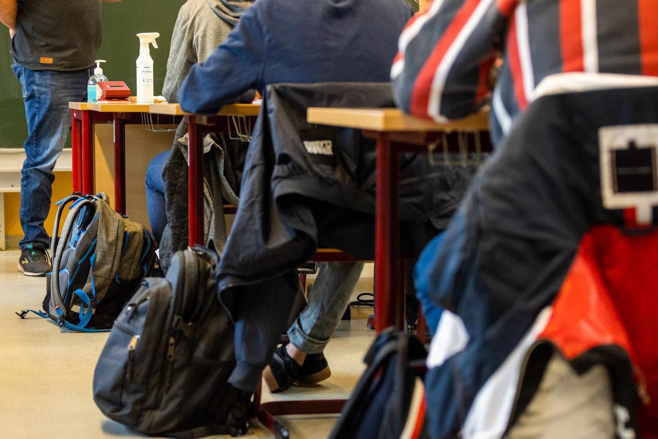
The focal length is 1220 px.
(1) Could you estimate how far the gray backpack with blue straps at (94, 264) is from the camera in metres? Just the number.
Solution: 4.30
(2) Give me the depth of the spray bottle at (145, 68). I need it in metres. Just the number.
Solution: 4.34
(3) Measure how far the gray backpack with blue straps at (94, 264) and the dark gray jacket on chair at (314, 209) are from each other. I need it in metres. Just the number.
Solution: 1.39
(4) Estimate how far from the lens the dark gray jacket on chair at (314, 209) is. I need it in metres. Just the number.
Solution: 3.18
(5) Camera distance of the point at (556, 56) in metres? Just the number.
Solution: 2.45
